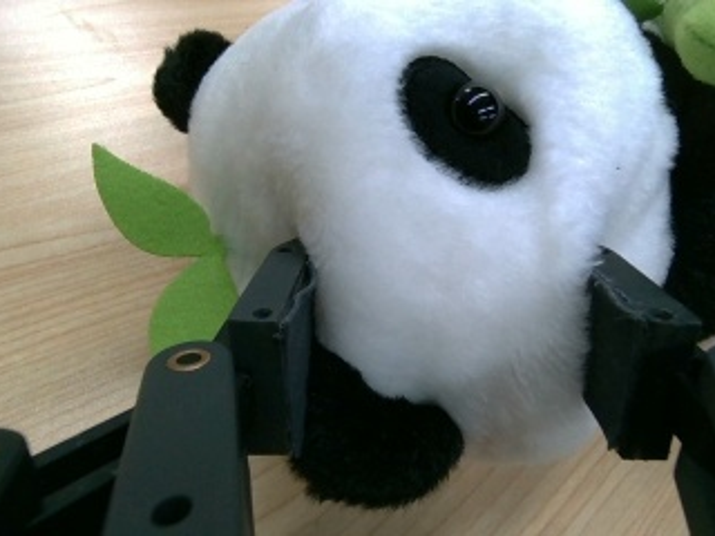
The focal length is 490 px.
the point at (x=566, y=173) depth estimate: 3.8 inches
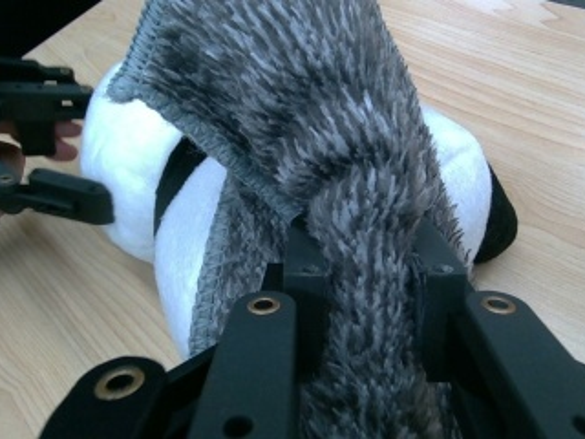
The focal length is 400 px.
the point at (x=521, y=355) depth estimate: 2.2 inches
